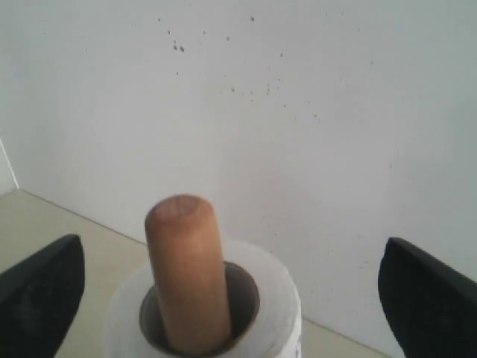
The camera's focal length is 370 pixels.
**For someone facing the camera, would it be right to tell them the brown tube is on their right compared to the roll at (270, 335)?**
yes

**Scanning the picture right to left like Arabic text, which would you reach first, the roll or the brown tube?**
the roll

